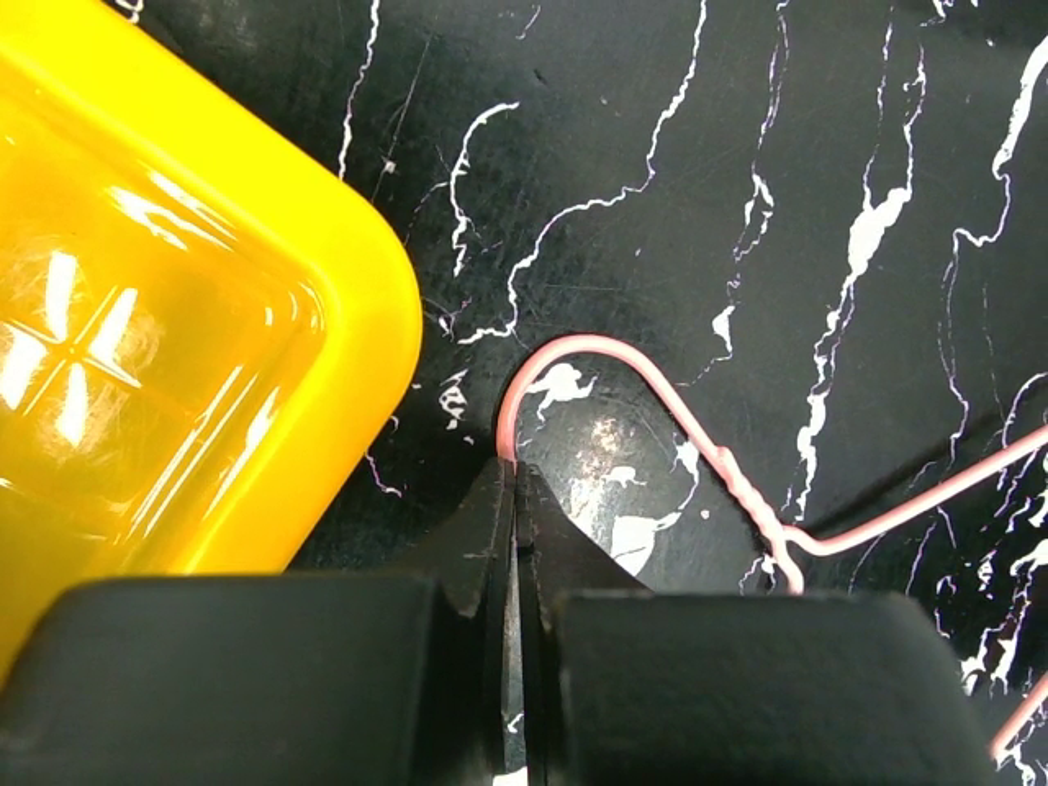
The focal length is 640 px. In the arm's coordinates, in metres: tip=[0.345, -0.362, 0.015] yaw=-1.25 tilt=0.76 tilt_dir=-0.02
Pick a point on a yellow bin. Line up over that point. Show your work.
Yellow bin: at (213, 318)
Where the gripper would land: (518, 481)
Gap right in the image ≈ -0.063 m
Gap up in the image ≈ 0.038 m
Image right, in the arm's axes = (cos(yaw), sin(yaw)) = (cos(-1.25), sin(-1.25)) = (0.315, -0.949)
Image up, in the arm's axes = (-sin(yaw), cos(yaw)) = (0.949, 0.315)
Move = gap right * image right + gap up * image up = -0.063 * (0.315, -0.949) + 0.038 * (0.949, 0.315) = (0.016, 0.072) m
New position = tip + move = (0.345, -0.362) + (0.016, 0.072) = (0.361, -0.290) m
Distance to move = sqrt(0.016^2 + 0.072^2) = 0.074 m
Lined up to begin with (within 0.02 m)? 0.074 >= 0.02, so no
